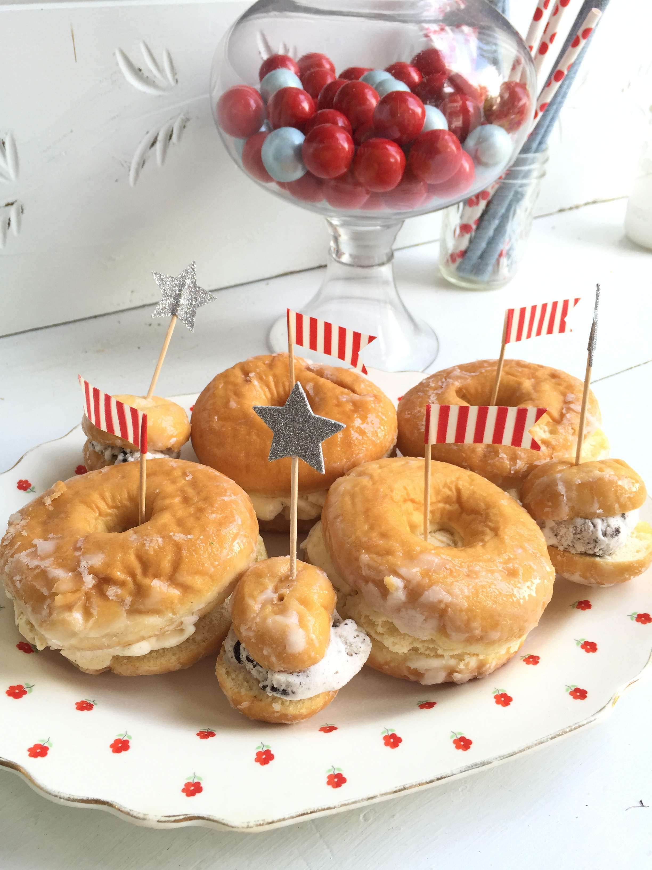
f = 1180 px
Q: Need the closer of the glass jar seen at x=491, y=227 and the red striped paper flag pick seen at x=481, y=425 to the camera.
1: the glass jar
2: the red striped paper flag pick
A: 2: the red striped paper flag pick
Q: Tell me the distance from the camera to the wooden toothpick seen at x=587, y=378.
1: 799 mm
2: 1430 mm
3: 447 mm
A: 3: 447 mm
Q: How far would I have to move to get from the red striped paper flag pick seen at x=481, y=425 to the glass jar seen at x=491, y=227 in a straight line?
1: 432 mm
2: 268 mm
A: 2: 268 mm
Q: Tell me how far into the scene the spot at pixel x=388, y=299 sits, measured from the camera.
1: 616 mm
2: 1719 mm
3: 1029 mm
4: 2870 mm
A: 1: 616 mm
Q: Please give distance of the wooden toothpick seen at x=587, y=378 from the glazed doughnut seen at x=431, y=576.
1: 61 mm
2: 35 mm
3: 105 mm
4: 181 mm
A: 3: 105 mm
